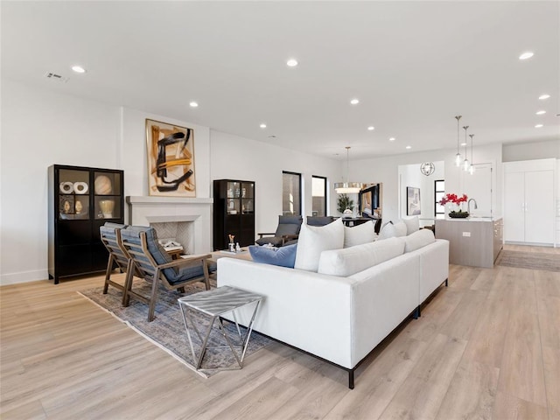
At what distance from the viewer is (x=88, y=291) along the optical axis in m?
3.78

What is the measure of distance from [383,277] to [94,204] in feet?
14.4

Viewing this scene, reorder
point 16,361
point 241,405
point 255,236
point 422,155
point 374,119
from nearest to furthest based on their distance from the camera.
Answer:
point 241,405, point 16,361, point 374,119, point 255,236, point 422,155

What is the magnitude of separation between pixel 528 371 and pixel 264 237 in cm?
488

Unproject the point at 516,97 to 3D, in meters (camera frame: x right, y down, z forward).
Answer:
(3.67, -1.74, 4.49)

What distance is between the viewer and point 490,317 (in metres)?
2.92

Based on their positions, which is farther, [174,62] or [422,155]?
[422,155]

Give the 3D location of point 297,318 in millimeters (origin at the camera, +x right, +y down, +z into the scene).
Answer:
(120, 763, 2045)

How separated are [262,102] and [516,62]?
3.37m

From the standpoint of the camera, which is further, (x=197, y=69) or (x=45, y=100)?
(x=45, y=100)

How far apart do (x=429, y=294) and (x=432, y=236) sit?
2.86 ft

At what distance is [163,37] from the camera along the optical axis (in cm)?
289

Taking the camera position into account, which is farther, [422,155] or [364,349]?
[422,155]

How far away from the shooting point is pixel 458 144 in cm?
783

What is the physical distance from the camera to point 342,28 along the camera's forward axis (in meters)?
2.74

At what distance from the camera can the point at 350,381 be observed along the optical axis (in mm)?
1799

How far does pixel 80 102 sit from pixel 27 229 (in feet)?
6.96

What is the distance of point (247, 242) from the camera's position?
6676 mm

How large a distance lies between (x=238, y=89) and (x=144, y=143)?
86.1 inches

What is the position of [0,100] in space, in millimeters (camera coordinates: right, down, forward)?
(-3852, -1513, 3990)

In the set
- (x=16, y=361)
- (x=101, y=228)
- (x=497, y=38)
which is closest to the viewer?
(x=16, y=361)

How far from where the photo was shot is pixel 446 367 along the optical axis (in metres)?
2.02

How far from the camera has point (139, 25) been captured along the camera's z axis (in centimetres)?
271
